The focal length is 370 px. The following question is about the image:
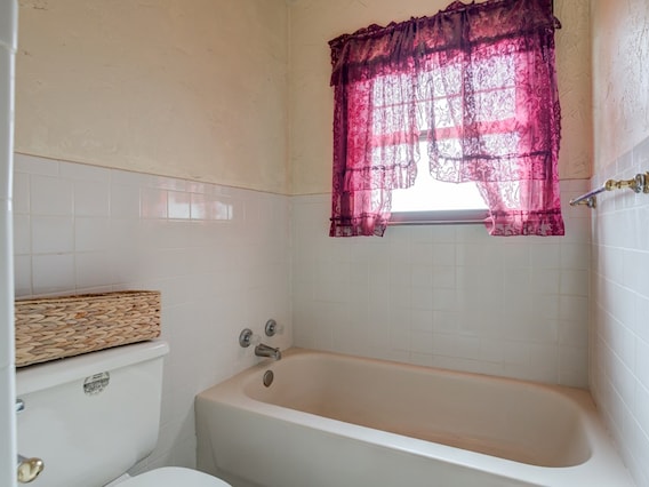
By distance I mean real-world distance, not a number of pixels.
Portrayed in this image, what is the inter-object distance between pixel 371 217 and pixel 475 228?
510mm

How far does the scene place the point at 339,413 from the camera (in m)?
1.98

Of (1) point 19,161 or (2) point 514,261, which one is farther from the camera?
(2) point 514,261

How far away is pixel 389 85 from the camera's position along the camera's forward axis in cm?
184

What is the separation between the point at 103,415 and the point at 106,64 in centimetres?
112

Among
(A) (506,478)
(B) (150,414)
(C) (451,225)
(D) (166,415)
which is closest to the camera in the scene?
(A) (506,478)

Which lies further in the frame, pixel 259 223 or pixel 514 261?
pixel 259 223

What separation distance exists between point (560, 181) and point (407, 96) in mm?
813

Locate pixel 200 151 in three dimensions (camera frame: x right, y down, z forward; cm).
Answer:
(-54, -40, 161)

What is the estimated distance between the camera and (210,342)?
166 centimetres

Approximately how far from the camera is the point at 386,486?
3.79 feet

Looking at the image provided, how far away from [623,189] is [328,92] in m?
1.51

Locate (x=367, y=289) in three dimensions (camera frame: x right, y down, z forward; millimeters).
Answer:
(239, 255, 2005)

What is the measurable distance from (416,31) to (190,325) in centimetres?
174

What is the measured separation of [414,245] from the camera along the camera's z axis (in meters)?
1.88

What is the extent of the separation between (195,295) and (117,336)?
1.60 feet

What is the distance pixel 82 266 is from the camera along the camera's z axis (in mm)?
1208

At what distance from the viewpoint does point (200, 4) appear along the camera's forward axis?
1.62 meters

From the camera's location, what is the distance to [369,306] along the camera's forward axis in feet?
6.56

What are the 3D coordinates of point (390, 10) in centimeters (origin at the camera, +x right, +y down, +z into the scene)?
(34, -121, 189)

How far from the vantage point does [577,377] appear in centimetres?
157

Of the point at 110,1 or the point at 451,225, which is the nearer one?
the point at 110,1

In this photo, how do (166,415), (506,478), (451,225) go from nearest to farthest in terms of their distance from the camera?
(506,478), (166,415), (451,225)
